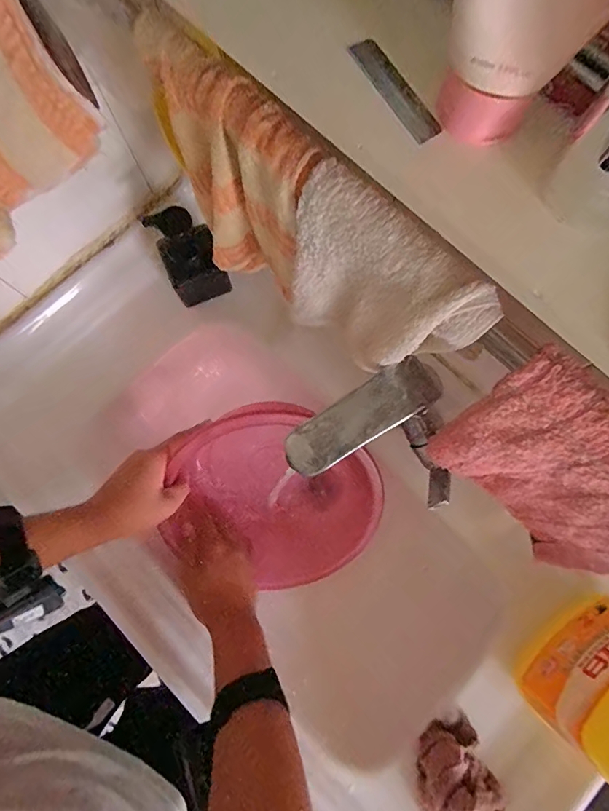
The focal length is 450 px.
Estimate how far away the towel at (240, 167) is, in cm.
35.3
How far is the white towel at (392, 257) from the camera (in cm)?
31.6
